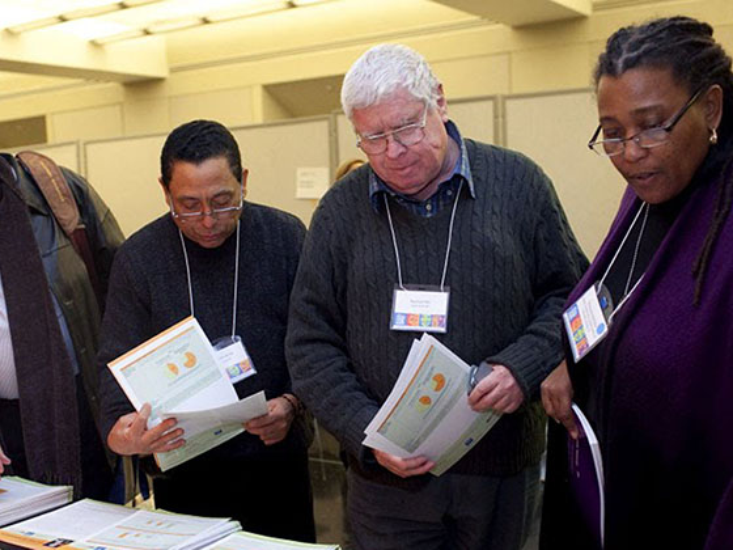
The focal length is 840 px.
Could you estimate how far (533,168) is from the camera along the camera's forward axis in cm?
154

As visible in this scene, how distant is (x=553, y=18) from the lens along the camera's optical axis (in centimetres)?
685

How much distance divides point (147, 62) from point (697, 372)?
338 inches

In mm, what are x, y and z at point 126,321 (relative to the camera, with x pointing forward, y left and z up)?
(1679, 485, -94)

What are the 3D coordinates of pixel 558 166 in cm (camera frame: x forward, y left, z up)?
(364, -82, 46)

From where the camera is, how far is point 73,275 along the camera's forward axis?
189 cm

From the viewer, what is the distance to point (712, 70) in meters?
1.06

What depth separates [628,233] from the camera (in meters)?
1.29

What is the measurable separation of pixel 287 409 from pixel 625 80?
901 millimetres

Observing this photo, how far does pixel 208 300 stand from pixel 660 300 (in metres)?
0.92

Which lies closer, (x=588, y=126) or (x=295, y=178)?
(x=588, y=126)

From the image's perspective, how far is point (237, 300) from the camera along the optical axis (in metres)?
1.68

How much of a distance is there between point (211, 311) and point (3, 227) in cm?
56

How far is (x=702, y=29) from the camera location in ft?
3.60

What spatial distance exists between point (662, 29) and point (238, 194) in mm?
868

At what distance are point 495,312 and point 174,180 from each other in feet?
2.16

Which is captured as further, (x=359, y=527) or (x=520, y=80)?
(x=520, y=80)

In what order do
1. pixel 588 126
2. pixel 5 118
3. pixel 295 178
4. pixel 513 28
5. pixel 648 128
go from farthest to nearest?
1. pixel 5 118
2. pixel 513 28
3. pixel 295 178
4. pixel 588 126
5. pixel 648 128

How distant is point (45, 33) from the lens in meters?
7.57

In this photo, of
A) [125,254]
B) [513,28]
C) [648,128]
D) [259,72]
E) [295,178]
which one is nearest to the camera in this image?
[648,128]

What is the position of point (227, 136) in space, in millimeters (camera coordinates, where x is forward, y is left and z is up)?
(1646, 274, 272)

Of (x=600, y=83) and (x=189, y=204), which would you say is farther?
(x=189, y=204)

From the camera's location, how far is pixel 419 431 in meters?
1.40
